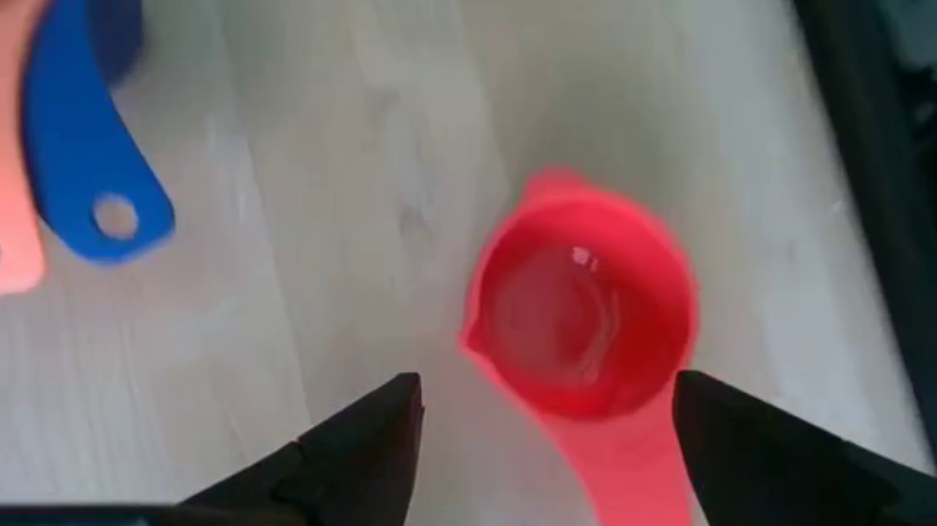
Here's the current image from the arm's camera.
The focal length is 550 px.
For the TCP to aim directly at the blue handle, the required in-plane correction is 120 mm left and 41 mm up.
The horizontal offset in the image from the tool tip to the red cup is 22 mm right.
